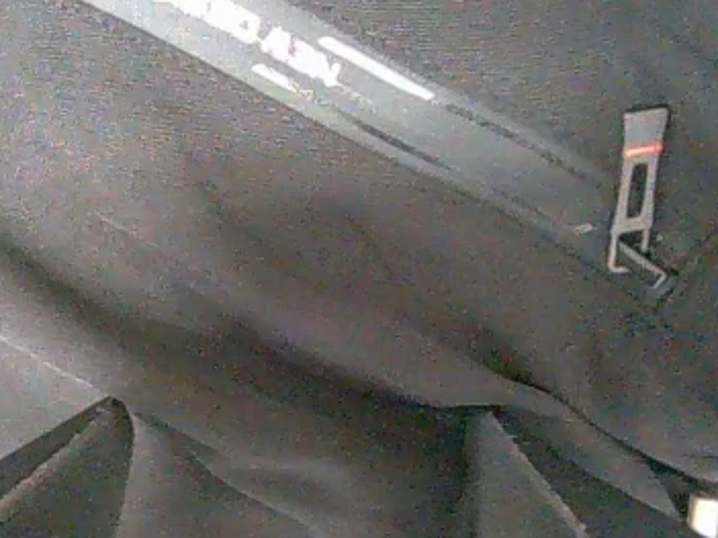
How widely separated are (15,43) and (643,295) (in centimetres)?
10.3

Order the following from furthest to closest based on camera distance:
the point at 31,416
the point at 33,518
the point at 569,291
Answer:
the point at 31,416 > the point at 569,291 > the point at 33,518

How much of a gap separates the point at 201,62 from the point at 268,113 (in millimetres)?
12

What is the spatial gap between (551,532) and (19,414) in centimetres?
10.6

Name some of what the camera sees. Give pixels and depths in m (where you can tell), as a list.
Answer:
- zip pocket (635, 213): 0.117 m
- pale label (702, 520)

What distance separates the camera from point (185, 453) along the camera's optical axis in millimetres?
150

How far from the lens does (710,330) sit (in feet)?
0.403

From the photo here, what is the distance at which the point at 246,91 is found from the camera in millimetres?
117

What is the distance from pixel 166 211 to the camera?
12.7cm

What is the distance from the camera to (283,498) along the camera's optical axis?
5.75 inches

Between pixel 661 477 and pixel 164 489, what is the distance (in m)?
0.090

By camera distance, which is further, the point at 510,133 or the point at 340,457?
the point at 340,457

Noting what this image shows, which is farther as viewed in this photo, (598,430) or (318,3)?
(598,430)

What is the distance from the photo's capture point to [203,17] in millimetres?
114

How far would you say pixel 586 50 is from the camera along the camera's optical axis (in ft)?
0.358

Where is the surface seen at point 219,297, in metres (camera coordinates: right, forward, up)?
(-0.023, 0.133, -0.005)

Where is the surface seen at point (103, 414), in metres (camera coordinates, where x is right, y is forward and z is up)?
(-0.043, 0.132, -0.024)

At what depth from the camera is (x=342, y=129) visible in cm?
11.7
